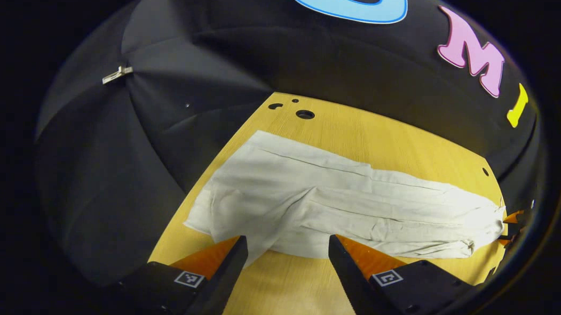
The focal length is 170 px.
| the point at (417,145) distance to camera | 41.5 centimetres. |
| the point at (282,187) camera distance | 27.9 centimetres. |
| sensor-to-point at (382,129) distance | 45.5 centimetres. |
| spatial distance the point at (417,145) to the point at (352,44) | 39.5 centimetres. |
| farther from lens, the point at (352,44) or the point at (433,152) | The point at (433,152). |
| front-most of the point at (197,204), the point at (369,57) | The point at (197,204). |
